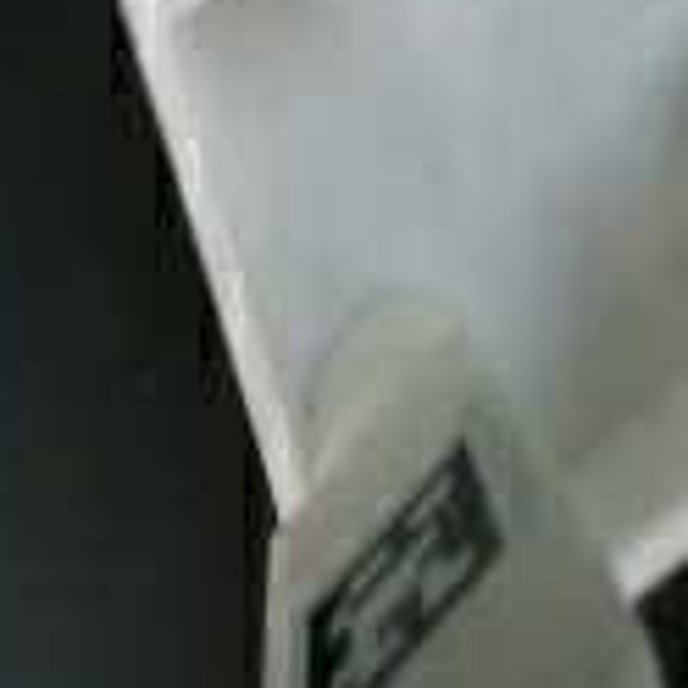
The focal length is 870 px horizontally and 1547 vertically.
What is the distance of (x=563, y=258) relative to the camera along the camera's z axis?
5.74 inches

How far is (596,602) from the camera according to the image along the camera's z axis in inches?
2.44

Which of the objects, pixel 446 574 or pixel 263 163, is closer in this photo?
pixel 446 574

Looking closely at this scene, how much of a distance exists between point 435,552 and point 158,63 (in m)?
0.06

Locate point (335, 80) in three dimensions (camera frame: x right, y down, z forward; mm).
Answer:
(-1, -23, 140)

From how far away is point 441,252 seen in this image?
145mm

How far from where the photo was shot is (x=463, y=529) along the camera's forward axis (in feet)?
0.27

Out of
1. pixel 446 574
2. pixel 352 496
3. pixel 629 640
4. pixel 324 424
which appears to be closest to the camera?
pixel 629 640

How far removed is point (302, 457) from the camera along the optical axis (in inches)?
5.02

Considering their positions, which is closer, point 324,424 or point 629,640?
point 629,640

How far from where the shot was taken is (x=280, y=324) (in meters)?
0.14

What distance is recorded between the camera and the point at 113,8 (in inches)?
5.43

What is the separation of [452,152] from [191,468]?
5.2 centimetres

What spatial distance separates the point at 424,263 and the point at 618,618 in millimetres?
88

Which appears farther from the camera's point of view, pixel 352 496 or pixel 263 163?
pixel 263 163

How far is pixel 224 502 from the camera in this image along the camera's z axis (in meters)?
0.15

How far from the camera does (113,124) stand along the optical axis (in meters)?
0.14

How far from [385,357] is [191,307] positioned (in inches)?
1.27

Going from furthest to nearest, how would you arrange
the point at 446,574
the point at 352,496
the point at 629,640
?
the point at 352,496, the point at 446,574, the point at 629,640

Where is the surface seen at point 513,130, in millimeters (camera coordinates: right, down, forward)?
(28, -19, 142)

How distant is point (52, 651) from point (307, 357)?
52mm

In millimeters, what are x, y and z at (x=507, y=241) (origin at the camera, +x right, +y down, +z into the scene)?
(27, -10, 145)

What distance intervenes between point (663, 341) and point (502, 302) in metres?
0.03
